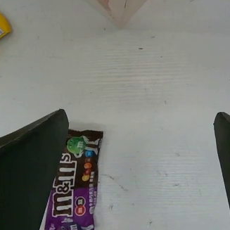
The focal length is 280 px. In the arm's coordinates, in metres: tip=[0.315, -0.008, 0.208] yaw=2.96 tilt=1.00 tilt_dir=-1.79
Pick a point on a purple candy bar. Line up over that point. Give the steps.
Purple candy bar: at (74, 193)
Where the gripper would land: (138, 118)
Error right in the picture ≈ -0.072 m
Error up in the picture ≈ -0.086 m
Picture right, in the arm's axes = (cos(yaw), sin(yaw)) = (cos(2.96), sin(2.96)) = (-0.984, 0.181)
Picture up, in the arm's axes = (-sin(yaw), cos(yaw)) = (-0.181, -0.984)
Move = error right × picture right + error up × picture up = -0.072 × (-0.984, 0.181) + (-0.086) × (-0.181, -0.984) = (0.086, 0.072) m
Target = tip + move = (0.315, -0.008) + (0.086, 0.072) = (0.401, 0.064) m
Length of the move = √(0.086² + 0.072²) = 0.112 m
Already lined up (within 0.02 m)? 0.112 ≥ 0.02, so no
